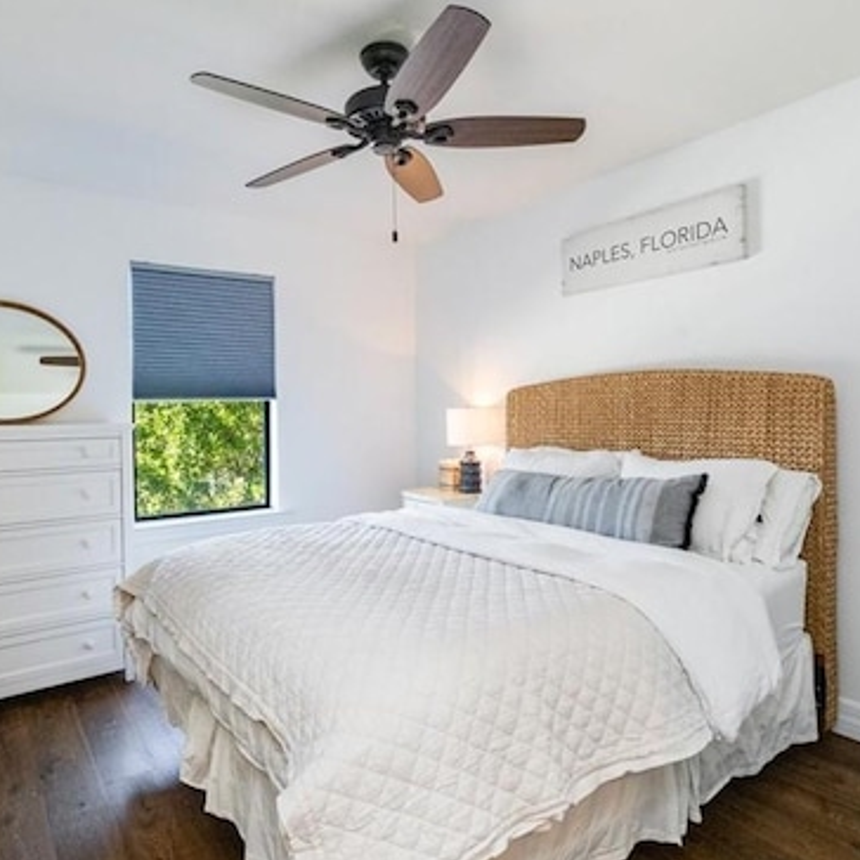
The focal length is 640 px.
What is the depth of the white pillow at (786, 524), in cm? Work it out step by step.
Edge pixels: (801, 470), (767, 566)
Real span: about 37.5 cm
Span in the image = sqrt((801 - 767)^2 + (566 - 470)^2) = 102 px
Depth = focal length * real span / span in the image = 640 * 37.5 / 102 = 235.3 cm
